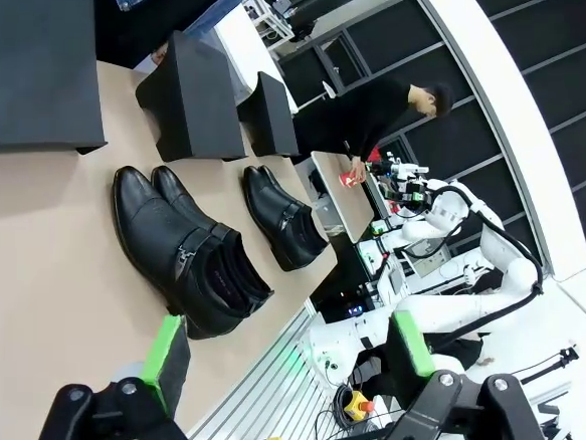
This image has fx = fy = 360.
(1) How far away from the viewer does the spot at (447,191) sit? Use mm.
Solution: ~1144mm
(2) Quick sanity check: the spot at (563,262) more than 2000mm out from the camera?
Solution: yes
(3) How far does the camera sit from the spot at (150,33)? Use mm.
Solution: ~621mm
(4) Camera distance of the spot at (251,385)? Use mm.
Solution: ~754mm
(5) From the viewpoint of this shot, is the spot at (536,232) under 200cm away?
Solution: no
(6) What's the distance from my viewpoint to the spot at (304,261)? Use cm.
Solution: ~82.7cm
